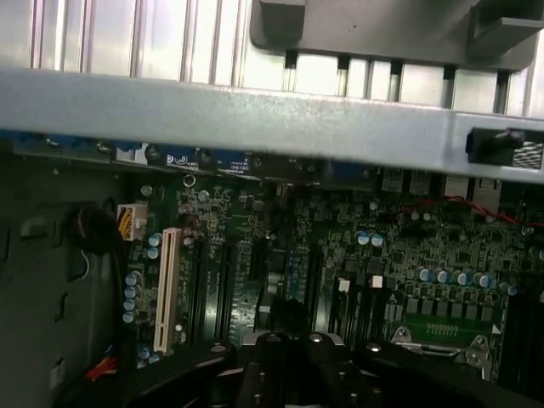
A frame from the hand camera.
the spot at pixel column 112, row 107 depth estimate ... 87 mm.
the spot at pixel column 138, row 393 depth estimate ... 76 mm.
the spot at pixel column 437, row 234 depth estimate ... 234 mm.
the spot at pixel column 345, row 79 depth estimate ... 253 mm.
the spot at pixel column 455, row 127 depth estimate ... 86 mm.
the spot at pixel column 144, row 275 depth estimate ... 240 mm.
